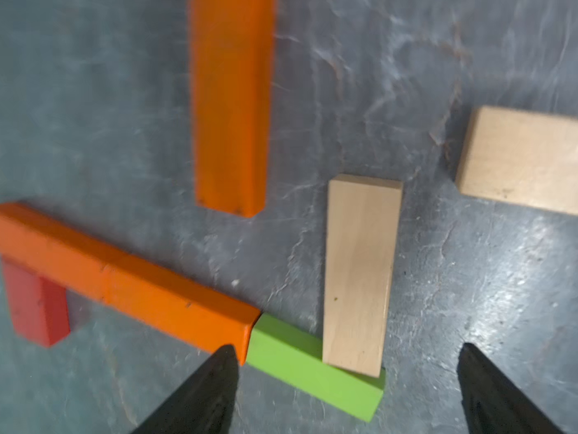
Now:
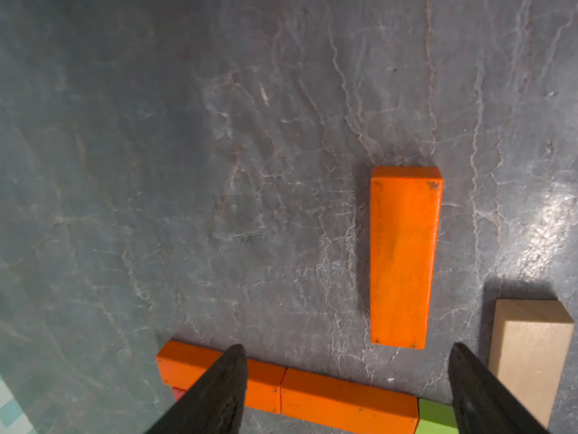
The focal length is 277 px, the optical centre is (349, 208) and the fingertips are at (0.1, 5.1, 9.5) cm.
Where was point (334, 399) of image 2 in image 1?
[163, 289]
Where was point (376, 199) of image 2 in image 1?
out of view
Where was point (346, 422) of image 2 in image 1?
[175, 323]
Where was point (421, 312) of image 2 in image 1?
[246, 163]
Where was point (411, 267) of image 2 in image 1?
[233, 93]
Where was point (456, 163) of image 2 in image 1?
out of view
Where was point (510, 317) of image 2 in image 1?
[338, 179]
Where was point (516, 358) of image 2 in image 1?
[343, 236]
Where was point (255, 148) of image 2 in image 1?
out of view
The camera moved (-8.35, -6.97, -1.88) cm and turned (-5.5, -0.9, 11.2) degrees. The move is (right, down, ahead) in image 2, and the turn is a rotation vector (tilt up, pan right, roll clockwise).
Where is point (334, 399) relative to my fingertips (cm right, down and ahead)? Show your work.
Match in image 1: (163, 289)
Lens distortion: small
Without the rotation = (163, 289) rotated by (5.5, 0.9, -11.2) degrees = (190, 293)
Parallax in x = 190 - 334 = -144 px
Pixels from centre = 190 - 349 = -159 px
Depth = (focal length * move right - pixels from centre * move ahead) / parallax = (277 * (-8.35) - (-159) * (-1.88)) / (-144) = (-2312.95 - 298.92) / (-144) = -2611.87 / (-144) = 18.1 cm
Right of the camera ≈ -0.9 cm
Down from the camera ≈ 11.7 cm
From the fingertips = (right, down, depth) - fingertips = (-0.9, 11.7, 18.1) - (0.1, 5.1, 9.5) = (-1.0, 6.6, 8.6) cm
Would the fingertips close on that exact spot? no
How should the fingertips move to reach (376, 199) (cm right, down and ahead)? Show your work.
Match in image 1: out of view, so can't triangulate
Depth by eye ≈ 11.8 cm
Right of the camera = (x - centre x) * depth / focal length = (376 - 349) * 11.8 / 277 = 1.2 cm
Down from the camera = (y - centre y) * depth / focal length = (199 - 208) * 11.8 / 277 = -0.4 cm
From the fingertips = (right, down, depth) - fingertips = (1.2, -0.4, 11.8) - (0.1, 5.1, 9.5) = (1.1, -5.5, 2.3) cm
Would the fingertips close on that exact spot? no
